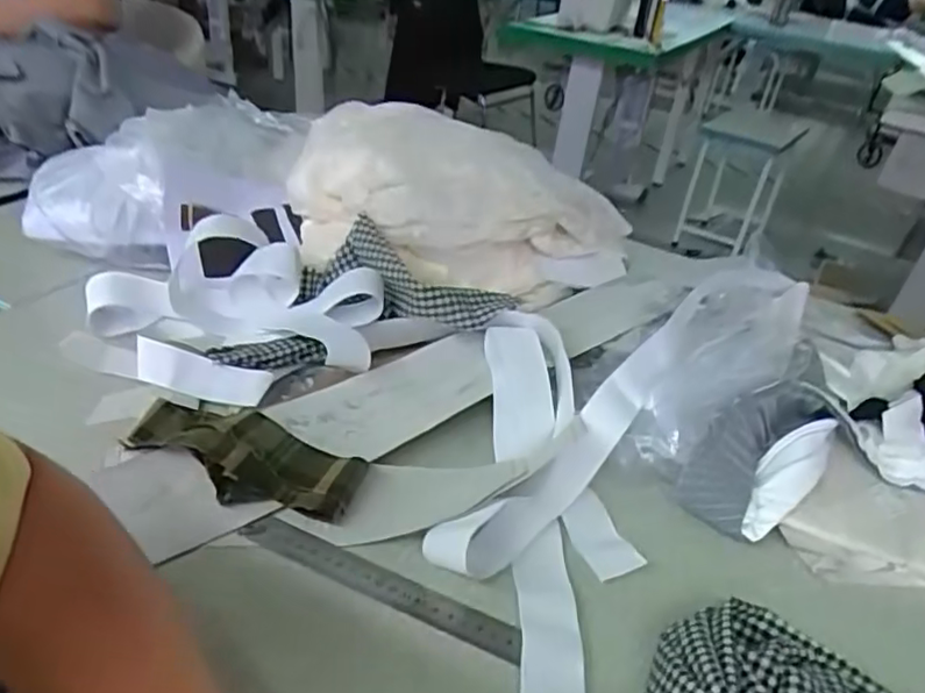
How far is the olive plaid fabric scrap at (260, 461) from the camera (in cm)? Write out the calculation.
Edges: (144, 414), (346, 506)
Real span ≈ 16.0 cm
Span in the image = √((346 - 144)² + (506 - 414)²) = 222 px
Focal length ≈ 700 px
Distance from the camera = focal length · real span / span in the image = 700 · 16.0 / 222 = 50.5 cm
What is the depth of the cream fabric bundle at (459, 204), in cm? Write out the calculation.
Edges: (289, 171), (629, 234)
Real span ≈ 36.0 cm
Span in the image = √((629 - 289)² + (234 - 171)²) = 346 px
Distance from the camera = focal length · real span / span in the image = 700 · 36.0 / 346 = 72.8 cm
